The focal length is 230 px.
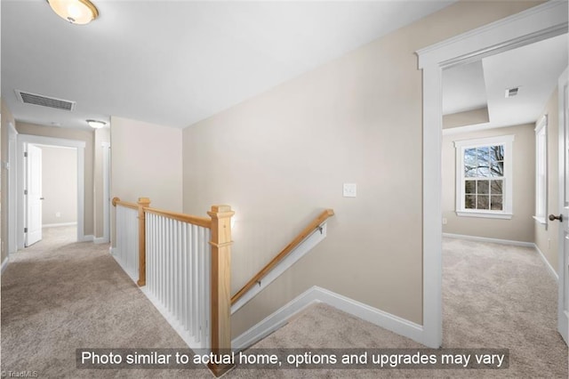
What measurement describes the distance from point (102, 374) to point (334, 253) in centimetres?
181

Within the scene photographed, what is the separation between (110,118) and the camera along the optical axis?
3900 mm

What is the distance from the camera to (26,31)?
1.82m

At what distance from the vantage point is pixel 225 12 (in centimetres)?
165

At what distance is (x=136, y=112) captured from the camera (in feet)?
12.3

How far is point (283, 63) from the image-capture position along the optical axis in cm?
232

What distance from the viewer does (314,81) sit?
7.80 feet

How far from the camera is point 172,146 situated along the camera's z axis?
470cm

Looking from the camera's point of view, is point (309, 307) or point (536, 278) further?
point (536, 278)

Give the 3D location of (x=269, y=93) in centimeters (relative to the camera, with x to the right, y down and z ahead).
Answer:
(-18, -119, 290)

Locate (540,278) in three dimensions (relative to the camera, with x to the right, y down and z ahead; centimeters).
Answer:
(318, 111, 290)

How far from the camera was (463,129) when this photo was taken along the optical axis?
15.9 feet

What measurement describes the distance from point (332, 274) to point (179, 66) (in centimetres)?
257

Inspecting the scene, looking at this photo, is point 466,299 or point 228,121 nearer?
point 466,299

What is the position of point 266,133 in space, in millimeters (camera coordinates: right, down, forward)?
(-230, -712, 2943)

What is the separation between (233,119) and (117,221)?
2263 millimetres

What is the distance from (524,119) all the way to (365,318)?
496 cm

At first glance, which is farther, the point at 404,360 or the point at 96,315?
the point at 96,315

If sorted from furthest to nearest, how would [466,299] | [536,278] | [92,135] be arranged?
[92,135]
[536,278]
[466,299]

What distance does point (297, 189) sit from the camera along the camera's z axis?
100 inches

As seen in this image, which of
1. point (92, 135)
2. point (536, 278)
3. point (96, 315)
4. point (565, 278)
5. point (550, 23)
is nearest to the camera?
point (550, 23)

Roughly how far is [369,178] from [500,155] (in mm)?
4745

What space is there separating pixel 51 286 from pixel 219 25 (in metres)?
3.24
